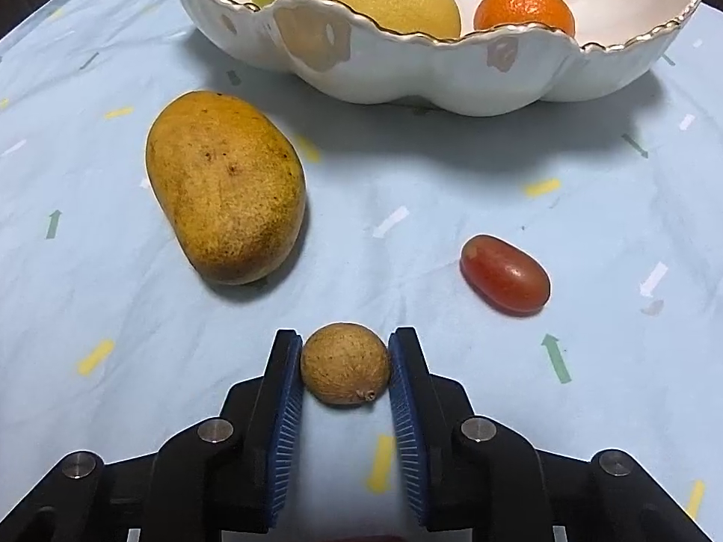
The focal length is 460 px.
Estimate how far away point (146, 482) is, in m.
0.067
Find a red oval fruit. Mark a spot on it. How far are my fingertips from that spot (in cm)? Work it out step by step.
Where the fingertips would meet: pixel (347, 350), depth ≈ 12.9 cm
Red oval fruit: pixel (506, 272), depth ≈ 12.8 cm
Forward = object depth - fingertip depth = 12.8 - 12.9 = -0.1 cm
Right of the fingertips ≈ 4.6 cm
Down from the fingertips ≈ -2.2 cm
Distance = √(forward² + right² + down²) = √((-0.1)² + 4.6² + (-2.2)²) = 5.1 cm
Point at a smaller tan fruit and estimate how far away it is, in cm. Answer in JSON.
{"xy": [345, 369], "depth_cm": 10.8}
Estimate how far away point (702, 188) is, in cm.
15.5
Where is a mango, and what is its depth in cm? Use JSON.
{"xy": [226, 193], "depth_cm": 13.0}
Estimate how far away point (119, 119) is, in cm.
19.5
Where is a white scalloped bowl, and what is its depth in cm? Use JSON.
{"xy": [413, 81], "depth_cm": 14.7}
